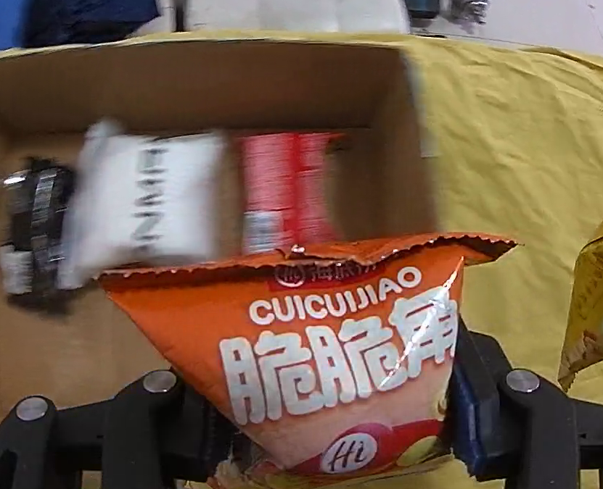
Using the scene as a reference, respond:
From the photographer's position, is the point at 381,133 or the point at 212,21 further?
the point at 212,21

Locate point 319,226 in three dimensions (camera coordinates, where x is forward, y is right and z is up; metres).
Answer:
(0.311, 0.013, 0.013)

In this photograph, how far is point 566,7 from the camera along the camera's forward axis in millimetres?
1310

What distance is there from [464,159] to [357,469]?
339 millimetres

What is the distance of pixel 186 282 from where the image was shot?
83 mm

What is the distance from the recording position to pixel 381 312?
0.270 feet

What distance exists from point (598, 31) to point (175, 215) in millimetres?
1798

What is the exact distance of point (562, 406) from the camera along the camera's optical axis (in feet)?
0.221

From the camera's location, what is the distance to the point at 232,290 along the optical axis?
0.083 meters

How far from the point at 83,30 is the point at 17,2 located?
5.76 inches

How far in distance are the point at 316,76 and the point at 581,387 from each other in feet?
1.177

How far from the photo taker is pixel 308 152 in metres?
0.315

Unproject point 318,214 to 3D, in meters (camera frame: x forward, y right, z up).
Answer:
(0.310, 0.012, 0.021)

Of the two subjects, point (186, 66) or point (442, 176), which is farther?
point (442, 176)

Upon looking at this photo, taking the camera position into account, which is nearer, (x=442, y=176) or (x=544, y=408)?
(x=544, y=408)

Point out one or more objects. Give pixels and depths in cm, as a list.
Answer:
- red pack [290, 187]: 31.1 cm
- dark pack [33, 223]: 29.4 cm
- white pack [145, 194]: 28.3 cm
- orange snack bag [334, 339]: 7.9 cm

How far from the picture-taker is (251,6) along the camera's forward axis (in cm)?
73.1

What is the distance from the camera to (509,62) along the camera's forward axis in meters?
0.390
